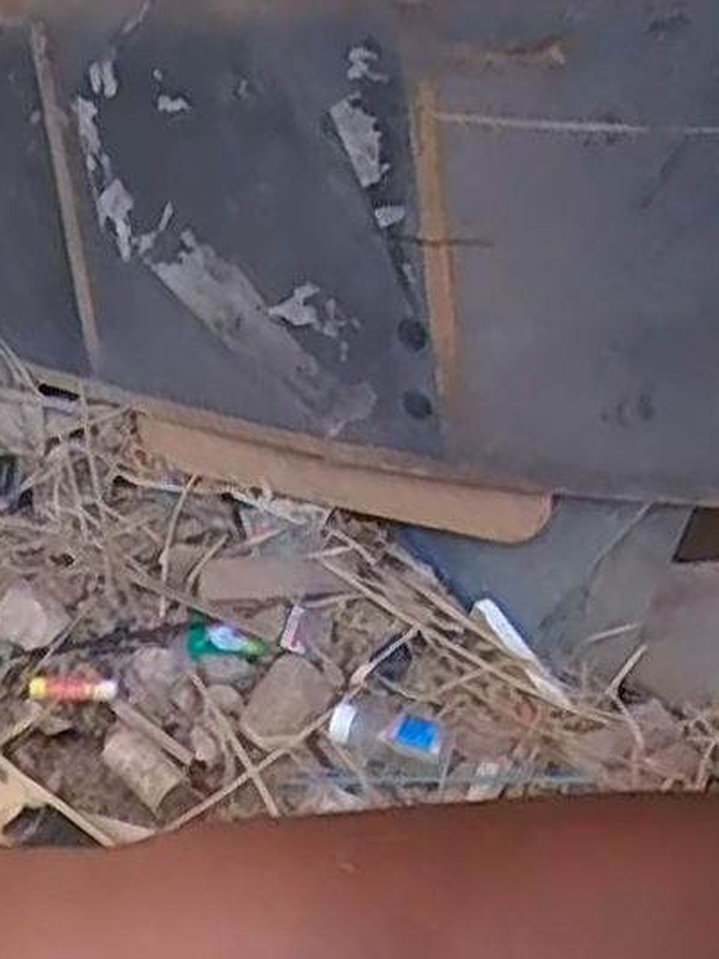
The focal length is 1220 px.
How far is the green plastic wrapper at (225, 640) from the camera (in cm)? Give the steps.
Endpoints: (185, 647), (265, 647)
Real size ≈ 6.7 cm
Apparent size = 265 − 185 = 80 px
Depth = focal length × real size / apparent size = 1220 × 6.7 / 80 = 102.2 cm
